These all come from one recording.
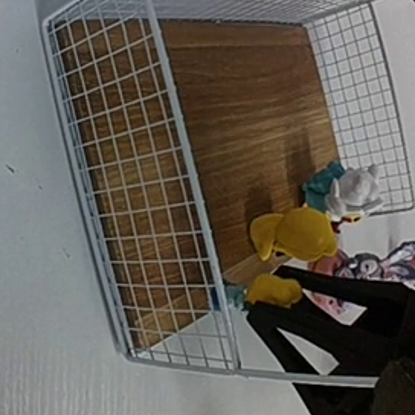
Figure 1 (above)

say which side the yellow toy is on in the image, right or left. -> right
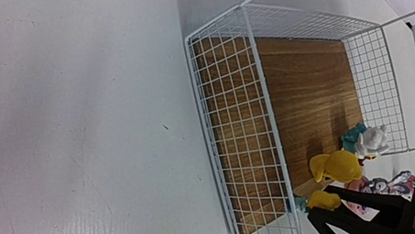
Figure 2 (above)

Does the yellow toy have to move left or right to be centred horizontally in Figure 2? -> left
